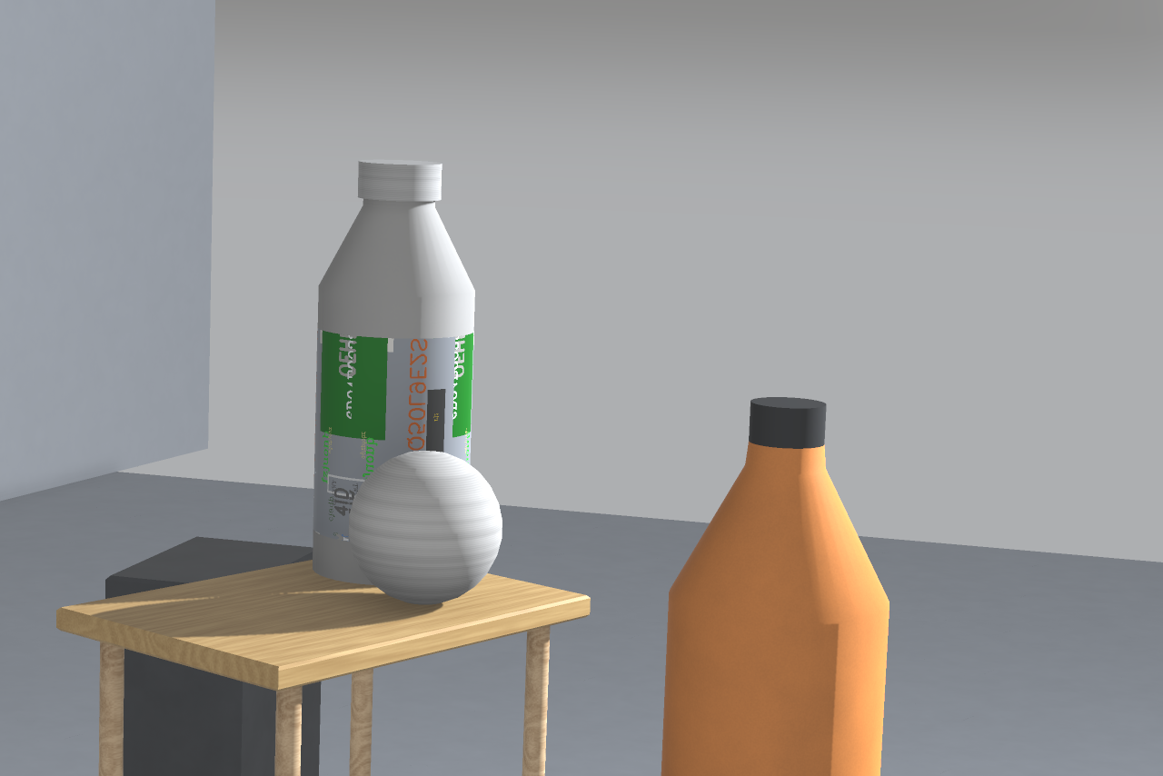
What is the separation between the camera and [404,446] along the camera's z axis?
2.921 feet

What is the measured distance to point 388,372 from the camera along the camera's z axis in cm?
88.6

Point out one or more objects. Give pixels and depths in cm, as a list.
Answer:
- ball [425,527]: 84.2 cm

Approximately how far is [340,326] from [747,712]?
22.2 cm

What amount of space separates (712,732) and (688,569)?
66 mm

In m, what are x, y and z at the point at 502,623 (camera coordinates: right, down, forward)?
(-0.027, 0.081, 0.859)

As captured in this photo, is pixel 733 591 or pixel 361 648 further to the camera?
pixel 733 591

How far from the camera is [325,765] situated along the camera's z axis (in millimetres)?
3726

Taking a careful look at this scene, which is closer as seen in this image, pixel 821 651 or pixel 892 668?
pixel 821 651

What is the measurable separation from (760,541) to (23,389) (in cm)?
490.4

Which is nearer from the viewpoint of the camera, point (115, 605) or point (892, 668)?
point (115, 605)

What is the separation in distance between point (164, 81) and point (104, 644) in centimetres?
538.7

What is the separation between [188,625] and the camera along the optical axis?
2.715 feet

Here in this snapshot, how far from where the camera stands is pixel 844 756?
0.97 m

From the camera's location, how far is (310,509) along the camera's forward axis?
5685 mm

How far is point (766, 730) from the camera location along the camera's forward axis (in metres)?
0.96

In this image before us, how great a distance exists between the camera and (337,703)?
4.07 metres

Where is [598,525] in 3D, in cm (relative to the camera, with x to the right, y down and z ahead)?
(3.8, 30.8, 562.0)
